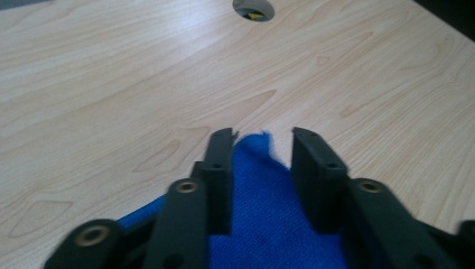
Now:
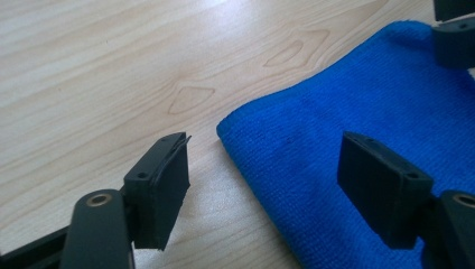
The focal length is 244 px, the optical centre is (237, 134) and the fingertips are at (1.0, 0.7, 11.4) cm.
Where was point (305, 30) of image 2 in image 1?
[185, 128]
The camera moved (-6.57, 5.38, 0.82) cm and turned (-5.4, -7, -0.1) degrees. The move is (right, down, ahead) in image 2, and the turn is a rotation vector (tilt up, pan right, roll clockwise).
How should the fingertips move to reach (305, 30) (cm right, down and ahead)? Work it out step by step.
Same point in image 1: (185, 128)
Lens distortion: small
Corrected for the turn = (185, 128) rotated by (5.4, 7, 0.1) degrees = (215, 105)
Shift in x = 215 - 305 = -90 px
Pixels from centre = 215 - 237 = -22 px
Depth = (focal length * move right - pixels from centre * move ahead) / shift = (244 * (-6.57) - (-22) * 0.82) / (-90) = (-1603.08 - (-18.04)) / (-90) = -1585.04 / (-90) = 17.6 cm
Right of the camera = (x - centre x) * depth / focal length = (305 - 237) * 17.6 / 244 = 4.9 cm
Down from the camera = (y - centre y) * depth / focal length = (30 - 134) * 17.6 / 244 = -7.5 cm
Offset = (right, down, depth) - fingertips = (4.9, -7.5, 17.6) - (1.0, 0.7, 11.4) = (3.9, -8.2, 6.2) cm
Between the fingers? no
